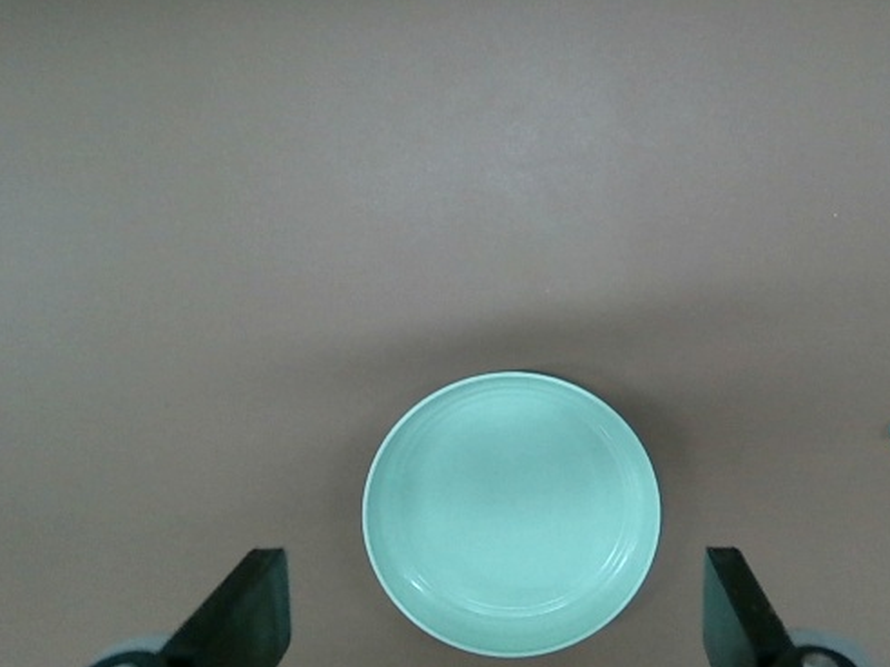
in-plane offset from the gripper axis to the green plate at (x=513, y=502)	left by 1.0 centimetres and down by 10.7 centimetres
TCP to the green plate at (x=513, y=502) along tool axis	31.3 centimetres
